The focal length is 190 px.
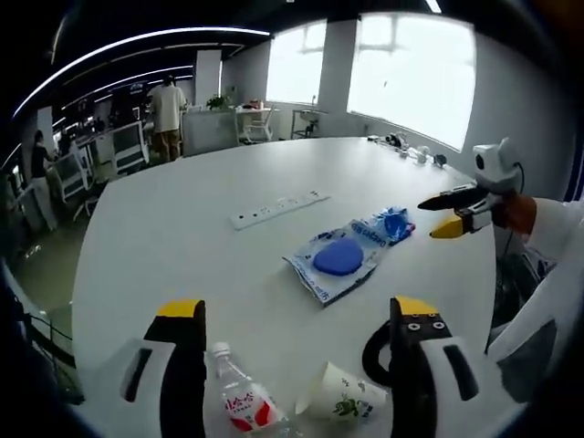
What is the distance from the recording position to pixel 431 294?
0.289 metres

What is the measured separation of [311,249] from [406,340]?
303mm

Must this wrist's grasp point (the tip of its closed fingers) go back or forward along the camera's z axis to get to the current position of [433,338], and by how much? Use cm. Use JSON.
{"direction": "back", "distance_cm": 6.7}

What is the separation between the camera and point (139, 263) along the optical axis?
0.281 meters

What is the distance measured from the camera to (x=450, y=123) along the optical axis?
1484 mm

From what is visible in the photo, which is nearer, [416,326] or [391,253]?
[416,326]

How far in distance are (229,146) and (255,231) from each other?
1.233 m

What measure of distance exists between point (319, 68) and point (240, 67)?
3.268 meters

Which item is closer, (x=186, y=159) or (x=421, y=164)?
(x=186, y=159)

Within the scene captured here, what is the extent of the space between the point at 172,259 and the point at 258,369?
0.833 feet

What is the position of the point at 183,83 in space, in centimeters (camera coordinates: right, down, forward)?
(-333.8, -392.5, 385.2)

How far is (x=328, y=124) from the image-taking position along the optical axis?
2.886 metres

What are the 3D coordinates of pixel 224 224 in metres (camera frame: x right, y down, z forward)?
(-0.165, 0.016, 0.409)

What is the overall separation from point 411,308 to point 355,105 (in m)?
2.995

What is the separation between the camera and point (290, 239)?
39.4 centimetres

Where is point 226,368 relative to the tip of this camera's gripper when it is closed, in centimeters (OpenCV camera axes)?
(-7.3, 11.0, 2.3)

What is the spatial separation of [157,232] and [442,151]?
8.363 ft

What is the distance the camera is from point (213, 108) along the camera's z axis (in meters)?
2.808

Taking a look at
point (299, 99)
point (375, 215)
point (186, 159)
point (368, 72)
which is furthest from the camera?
point (299, 99)

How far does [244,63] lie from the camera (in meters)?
4.053

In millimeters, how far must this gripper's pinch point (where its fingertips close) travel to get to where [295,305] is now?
170

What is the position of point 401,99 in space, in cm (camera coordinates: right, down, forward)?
(132.1, -150.7, 186.2)

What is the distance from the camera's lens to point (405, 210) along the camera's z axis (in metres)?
0.469

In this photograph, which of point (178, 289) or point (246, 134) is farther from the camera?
point (246, 134)

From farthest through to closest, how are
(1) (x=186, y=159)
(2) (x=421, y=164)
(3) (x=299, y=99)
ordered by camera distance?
(3) (x=299, y=99)
(2) (x=421, y=164)
(1) (x=186, y=159)

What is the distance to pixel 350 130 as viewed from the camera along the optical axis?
8.560ft

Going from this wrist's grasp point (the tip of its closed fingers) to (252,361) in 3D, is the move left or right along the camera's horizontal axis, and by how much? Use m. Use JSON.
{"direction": "left", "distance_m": 0.056}
